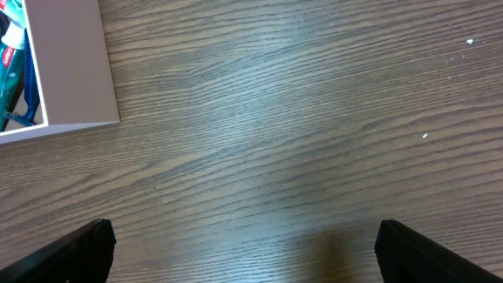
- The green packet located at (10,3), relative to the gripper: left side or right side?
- Left
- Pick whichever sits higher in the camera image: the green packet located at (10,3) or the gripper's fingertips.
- The green packet located at (10,3)
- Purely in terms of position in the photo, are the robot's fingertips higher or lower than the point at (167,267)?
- Higher
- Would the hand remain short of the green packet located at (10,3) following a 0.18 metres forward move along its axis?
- Yes
